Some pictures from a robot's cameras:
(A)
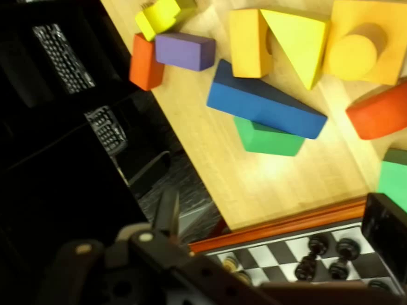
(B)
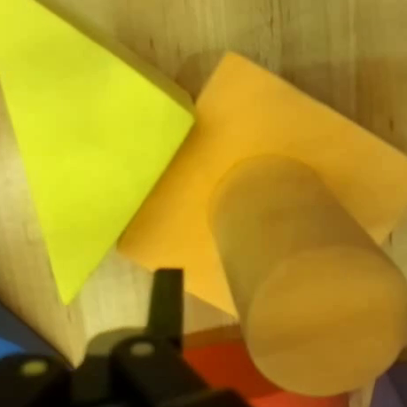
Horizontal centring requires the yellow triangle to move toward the right.
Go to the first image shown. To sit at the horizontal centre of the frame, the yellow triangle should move left.
